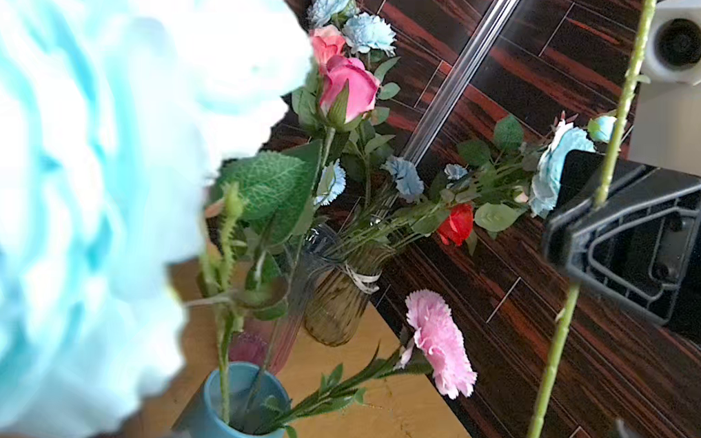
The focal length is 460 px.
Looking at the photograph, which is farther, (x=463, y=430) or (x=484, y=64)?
(x=484, y=64)

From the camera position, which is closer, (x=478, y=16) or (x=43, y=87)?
(x=43, y=87)

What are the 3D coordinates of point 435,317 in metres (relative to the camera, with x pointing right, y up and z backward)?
(0.060, -0.061, -0.315)

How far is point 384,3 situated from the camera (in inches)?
29.37

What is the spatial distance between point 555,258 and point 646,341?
67.5 centimetres

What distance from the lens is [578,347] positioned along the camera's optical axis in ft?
2.541

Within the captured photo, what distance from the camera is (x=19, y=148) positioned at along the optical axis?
0.208 ft

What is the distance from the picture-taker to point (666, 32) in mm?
208

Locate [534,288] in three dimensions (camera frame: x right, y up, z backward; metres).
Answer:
(0.337, -0.116, -0.826)

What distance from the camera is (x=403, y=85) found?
897 mm

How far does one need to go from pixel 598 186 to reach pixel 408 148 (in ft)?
2.767

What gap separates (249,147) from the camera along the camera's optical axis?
0.413ft

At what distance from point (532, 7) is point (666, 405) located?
68.4cm

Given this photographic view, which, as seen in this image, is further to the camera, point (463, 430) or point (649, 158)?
point (463, 430)

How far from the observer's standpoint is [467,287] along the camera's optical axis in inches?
35.93

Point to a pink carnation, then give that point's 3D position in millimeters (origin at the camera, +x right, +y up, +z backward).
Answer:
(440, 342), at (62, -77, -314)

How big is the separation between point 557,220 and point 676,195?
5.3 cm

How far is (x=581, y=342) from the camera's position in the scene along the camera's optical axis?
773 millimetres

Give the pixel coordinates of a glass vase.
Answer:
(338, 299)
